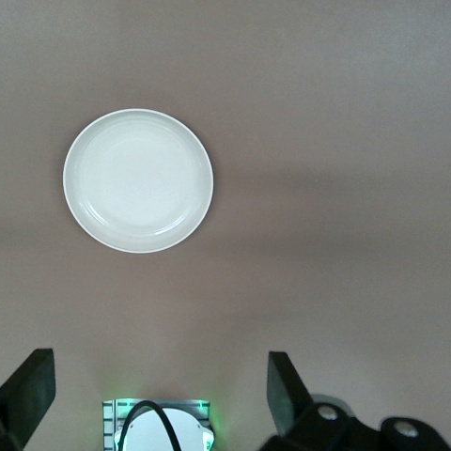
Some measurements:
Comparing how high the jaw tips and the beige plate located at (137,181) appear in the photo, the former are lower.
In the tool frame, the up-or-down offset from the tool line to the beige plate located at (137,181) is 8.2 centimeters up.
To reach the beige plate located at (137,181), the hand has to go left.
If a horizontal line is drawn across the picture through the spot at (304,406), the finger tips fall above it.
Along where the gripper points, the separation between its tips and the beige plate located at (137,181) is 35.1 centimeters.
